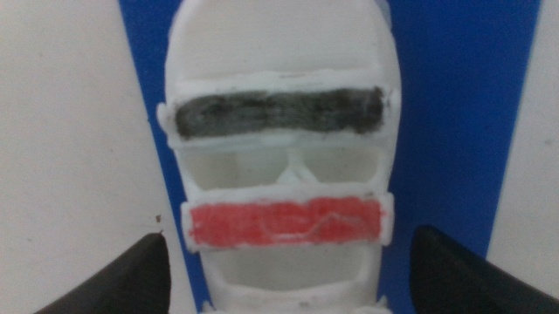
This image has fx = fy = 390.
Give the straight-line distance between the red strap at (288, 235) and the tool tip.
roughly 1.2 in
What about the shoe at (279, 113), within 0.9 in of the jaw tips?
no
